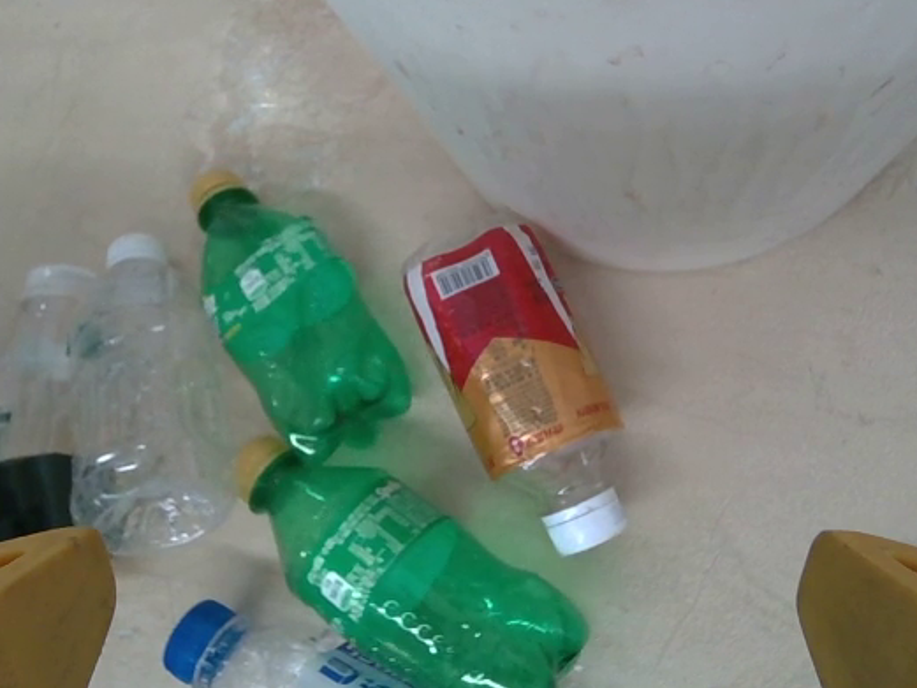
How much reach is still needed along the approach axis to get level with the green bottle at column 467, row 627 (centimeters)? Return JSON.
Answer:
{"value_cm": 10.1}
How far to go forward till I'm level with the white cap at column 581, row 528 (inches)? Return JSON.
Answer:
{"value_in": 5.0}
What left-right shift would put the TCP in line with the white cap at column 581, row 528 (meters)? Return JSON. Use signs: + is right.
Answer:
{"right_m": 0.047}
